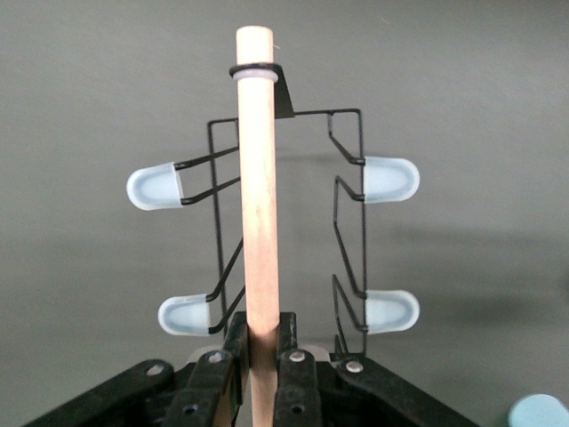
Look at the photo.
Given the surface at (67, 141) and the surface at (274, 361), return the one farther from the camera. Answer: The surface at (67, 141).
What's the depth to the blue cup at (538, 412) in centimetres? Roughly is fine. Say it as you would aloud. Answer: Forty-eight centimetres.
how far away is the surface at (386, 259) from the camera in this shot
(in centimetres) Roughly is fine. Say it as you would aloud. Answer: Forty-five centimetres.
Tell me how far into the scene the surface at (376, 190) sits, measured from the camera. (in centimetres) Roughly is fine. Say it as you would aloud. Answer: Sixteen centimetres.
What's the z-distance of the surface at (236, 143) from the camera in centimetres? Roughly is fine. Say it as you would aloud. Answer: Forty-three centimetres.
